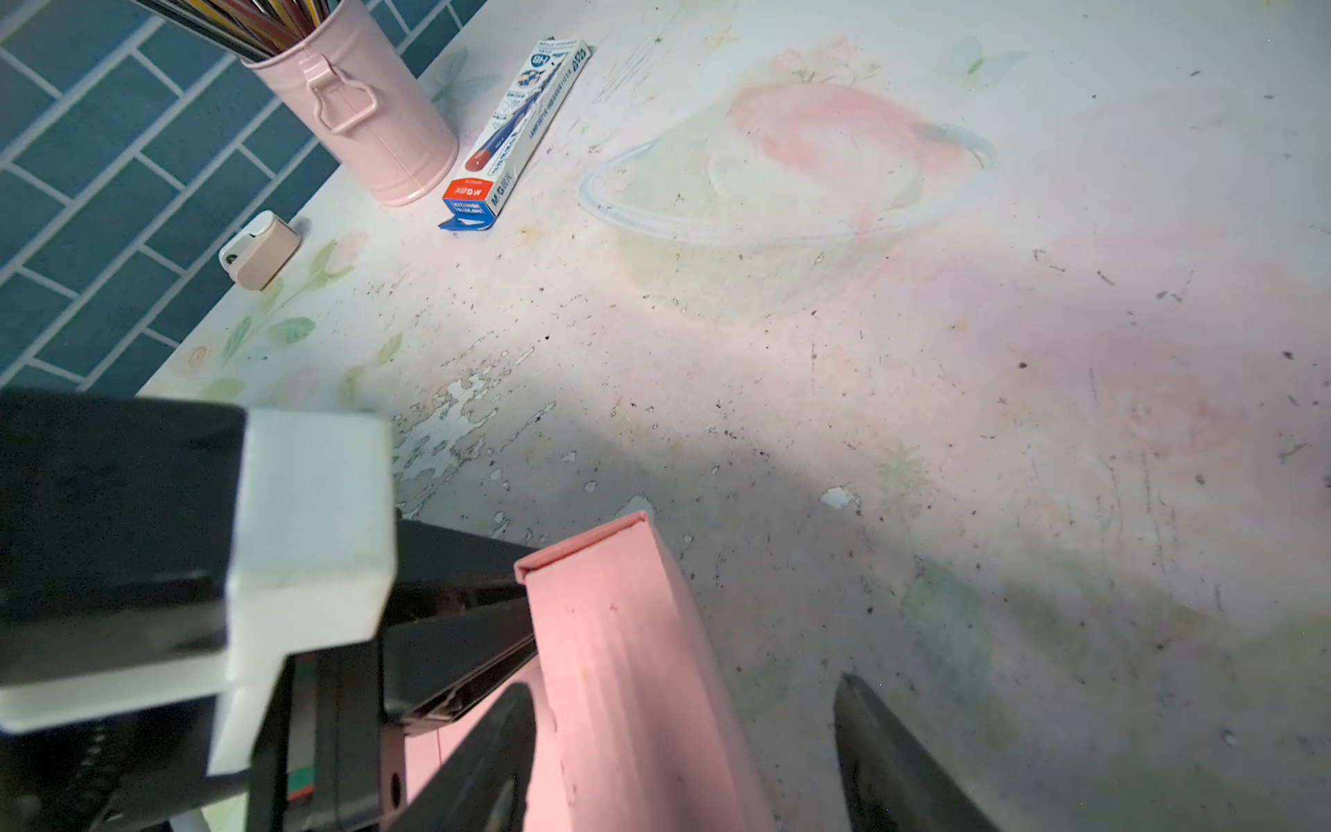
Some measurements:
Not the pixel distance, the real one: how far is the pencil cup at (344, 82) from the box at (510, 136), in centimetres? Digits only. 11.4
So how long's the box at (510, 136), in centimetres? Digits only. 19.7
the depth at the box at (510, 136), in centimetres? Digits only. 39.0
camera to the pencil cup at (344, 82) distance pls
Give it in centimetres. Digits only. 33.8
